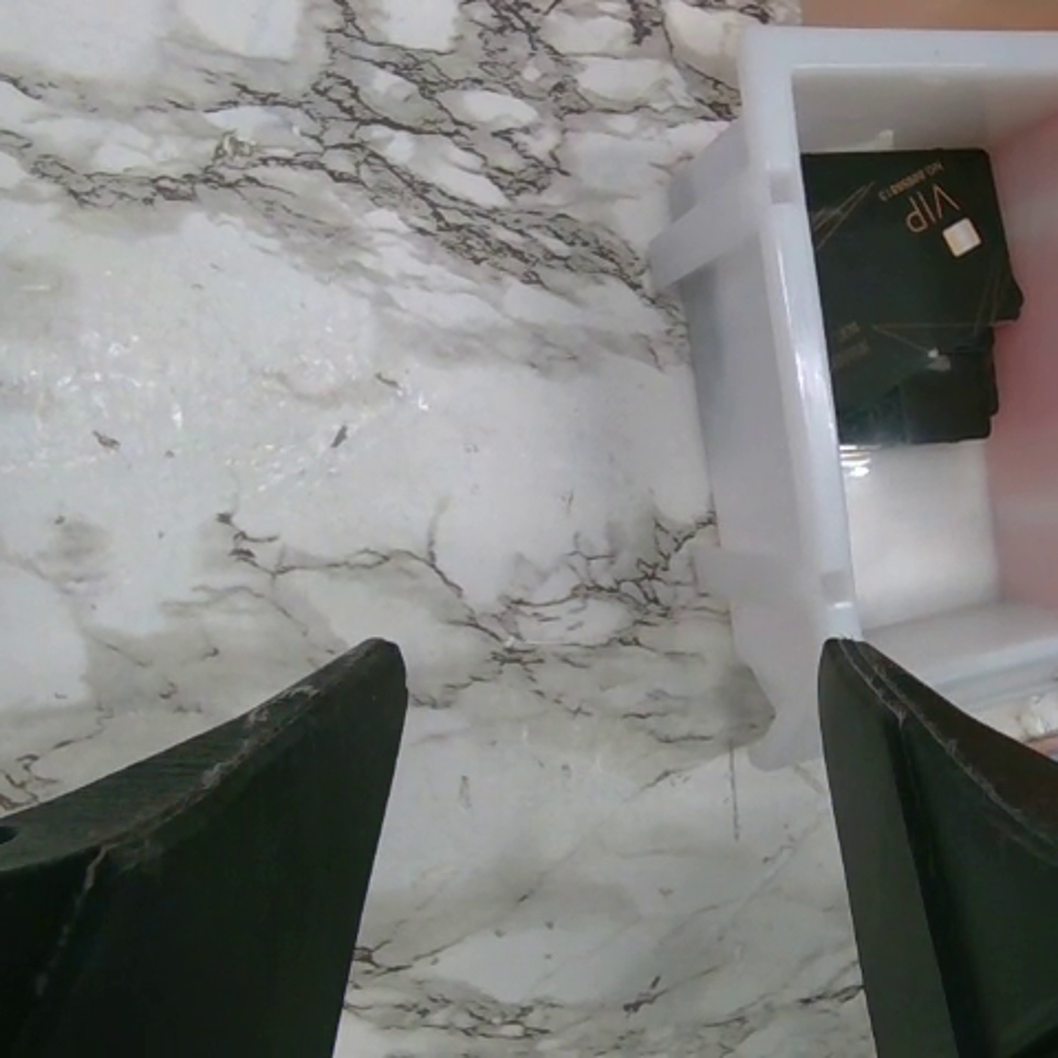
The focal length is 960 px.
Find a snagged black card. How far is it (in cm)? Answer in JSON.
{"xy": [915, 274], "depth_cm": 27.7}
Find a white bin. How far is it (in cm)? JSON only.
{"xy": [999, 552], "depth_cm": 31.9}
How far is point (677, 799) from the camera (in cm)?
29.0
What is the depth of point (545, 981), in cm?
27.8
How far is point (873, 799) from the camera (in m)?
0.114
